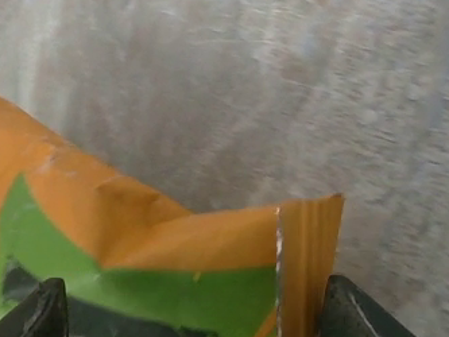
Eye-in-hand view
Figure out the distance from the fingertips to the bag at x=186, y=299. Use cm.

Approximately 0.9 centimetres.

